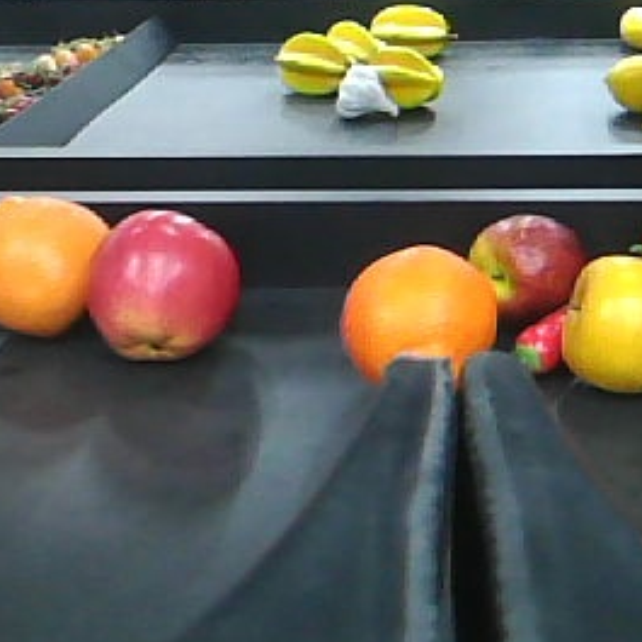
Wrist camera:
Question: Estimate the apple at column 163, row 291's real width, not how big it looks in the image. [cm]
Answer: 9.2

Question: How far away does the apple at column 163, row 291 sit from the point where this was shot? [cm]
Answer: 74.8

